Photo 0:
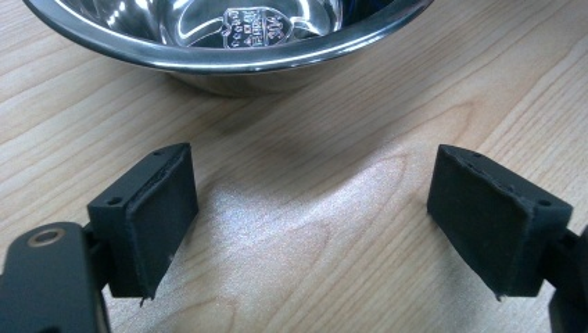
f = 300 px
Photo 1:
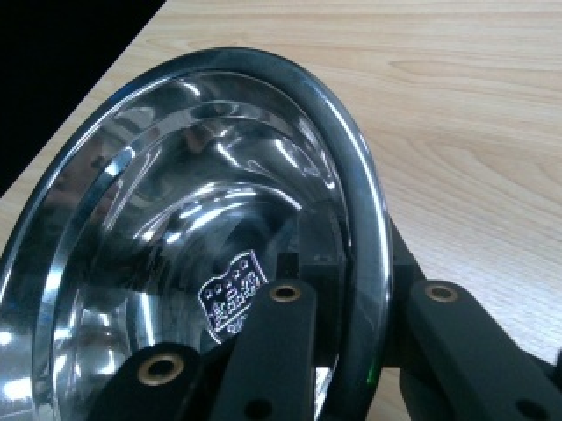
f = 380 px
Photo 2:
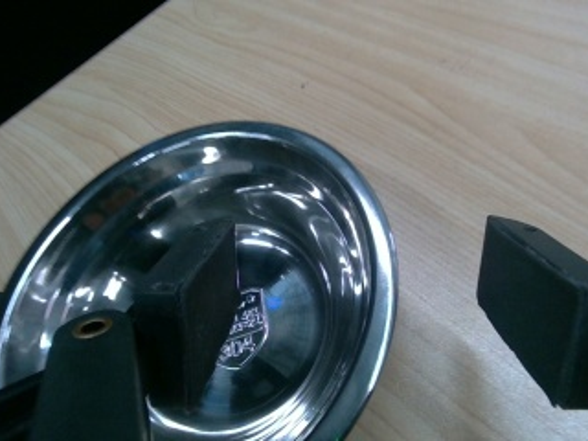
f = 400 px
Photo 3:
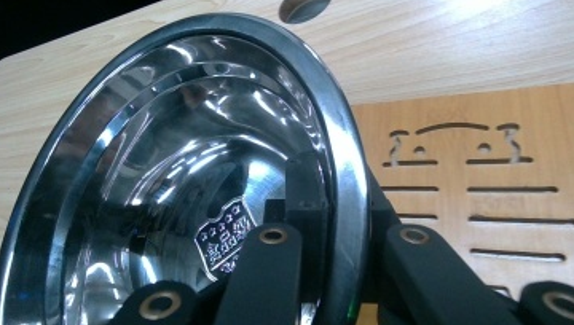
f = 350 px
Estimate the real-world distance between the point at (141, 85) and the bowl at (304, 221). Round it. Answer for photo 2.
7 inches.
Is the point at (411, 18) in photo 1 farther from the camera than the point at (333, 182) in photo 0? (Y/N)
Y.
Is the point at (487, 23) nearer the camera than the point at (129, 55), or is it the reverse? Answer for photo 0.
The point at (129, 55).
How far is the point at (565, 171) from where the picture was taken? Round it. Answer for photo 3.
6 inches.
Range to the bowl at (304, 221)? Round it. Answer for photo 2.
6 inches.
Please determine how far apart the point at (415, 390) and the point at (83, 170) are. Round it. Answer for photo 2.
9 inches.
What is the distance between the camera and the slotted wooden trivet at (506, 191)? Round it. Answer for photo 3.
6 inches.
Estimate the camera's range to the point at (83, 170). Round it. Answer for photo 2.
10 inches.
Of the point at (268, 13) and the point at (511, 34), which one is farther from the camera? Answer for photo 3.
The point at (268, 13).
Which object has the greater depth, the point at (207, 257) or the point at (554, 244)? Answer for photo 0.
The point at (207, 257).
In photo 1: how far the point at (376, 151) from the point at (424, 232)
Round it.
2 inches.
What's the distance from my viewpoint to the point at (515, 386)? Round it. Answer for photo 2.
5 inches.
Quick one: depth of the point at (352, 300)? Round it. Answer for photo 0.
4 inches.
